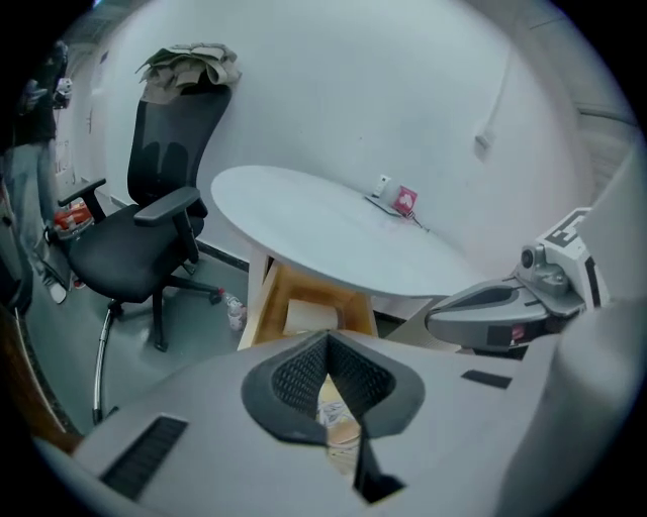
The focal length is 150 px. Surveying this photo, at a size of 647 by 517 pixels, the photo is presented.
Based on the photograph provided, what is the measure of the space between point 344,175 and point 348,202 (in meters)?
0.305

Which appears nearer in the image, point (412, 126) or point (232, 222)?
point (232, 222)

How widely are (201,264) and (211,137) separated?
2.586 feet

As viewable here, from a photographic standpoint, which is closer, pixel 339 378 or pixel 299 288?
pixel 339 378

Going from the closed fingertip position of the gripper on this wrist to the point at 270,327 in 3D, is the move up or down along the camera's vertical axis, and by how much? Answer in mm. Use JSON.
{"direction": "down", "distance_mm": 91}

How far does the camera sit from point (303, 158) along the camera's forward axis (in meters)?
0.588

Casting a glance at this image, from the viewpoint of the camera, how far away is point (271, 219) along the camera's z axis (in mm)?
169

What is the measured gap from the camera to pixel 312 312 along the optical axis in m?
0.274

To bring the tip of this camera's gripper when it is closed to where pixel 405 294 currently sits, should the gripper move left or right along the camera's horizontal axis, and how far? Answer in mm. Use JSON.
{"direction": "right", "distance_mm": 80}

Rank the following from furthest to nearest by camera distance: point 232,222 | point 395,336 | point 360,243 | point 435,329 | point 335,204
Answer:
point 395,336 > point 335,204 > point 360,243 > point 232,222 > point 435,329

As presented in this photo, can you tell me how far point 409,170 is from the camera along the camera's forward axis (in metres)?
0.565

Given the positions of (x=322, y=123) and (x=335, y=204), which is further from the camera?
(x=322, y=123)

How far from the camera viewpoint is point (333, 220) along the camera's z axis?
24.2 cm

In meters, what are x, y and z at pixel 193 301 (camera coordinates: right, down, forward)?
(-0.736, 0.250, 0.681)

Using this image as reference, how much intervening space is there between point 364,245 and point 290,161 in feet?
1.966

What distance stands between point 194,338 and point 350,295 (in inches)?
30.92

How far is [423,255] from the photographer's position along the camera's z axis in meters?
0.296

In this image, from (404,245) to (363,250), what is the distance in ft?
0.498

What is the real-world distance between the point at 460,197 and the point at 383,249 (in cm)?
74.0

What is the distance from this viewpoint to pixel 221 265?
959 mm

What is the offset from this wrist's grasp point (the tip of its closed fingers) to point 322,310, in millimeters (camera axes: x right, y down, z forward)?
(-12, 51, 177)

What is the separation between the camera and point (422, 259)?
0.906 ft

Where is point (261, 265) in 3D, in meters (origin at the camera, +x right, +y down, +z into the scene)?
(-0.133, 0.017, 0.305)

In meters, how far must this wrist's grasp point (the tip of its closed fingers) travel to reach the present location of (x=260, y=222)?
0.128

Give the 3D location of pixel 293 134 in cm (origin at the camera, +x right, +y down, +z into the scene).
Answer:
(-13.3, -51.7, 53.5)

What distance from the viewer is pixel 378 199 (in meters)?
0.641

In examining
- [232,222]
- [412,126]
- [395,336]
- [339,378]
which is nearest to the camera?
[339,378]
